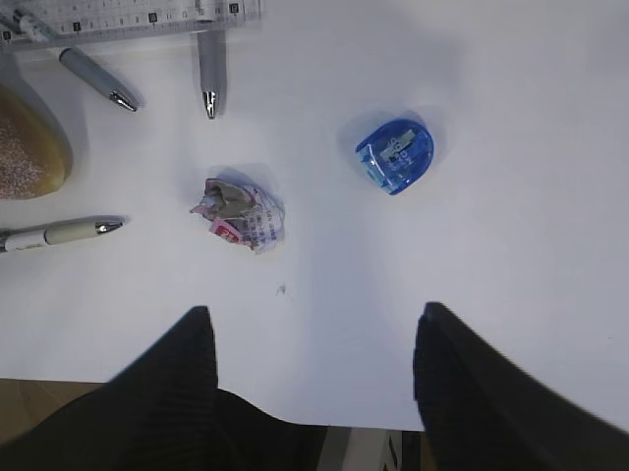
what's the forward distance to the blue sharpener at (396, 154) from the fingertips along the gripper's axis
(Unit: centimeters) That'd be 15.7 cm.
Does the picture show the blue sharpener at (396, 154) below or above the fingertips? The blue sharpener at (396, 154) appears above the fingertips in the picture.
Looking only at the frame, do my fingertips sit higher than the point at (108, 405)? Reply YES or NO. YES.
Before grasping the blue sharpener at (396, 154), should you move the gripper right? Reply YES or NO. YES
